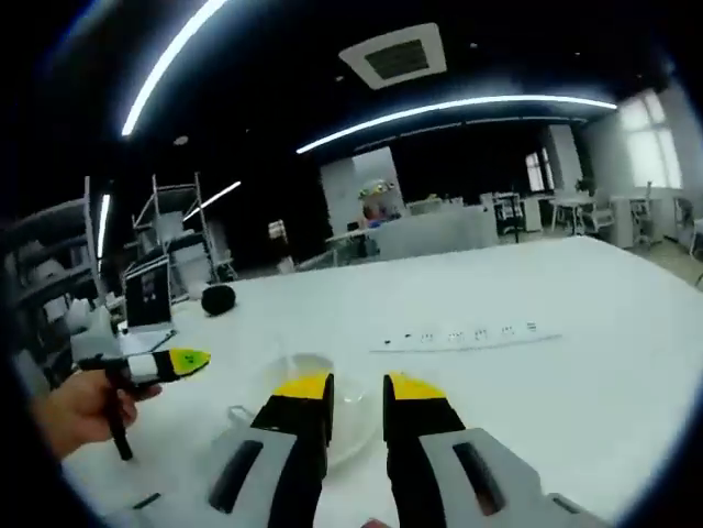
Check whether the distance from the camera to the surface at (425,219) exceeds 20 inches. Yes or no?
yes
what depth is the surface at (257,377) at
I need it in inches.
12.2 inches
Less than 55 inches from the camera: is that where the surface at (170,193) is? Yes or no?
no
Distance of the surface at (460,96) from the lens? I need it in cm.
250.7 centimetres
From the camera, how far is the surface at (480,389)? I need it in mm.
199 millimetres
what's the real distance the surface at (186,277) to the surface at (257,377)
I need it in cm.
230.5 centimetres
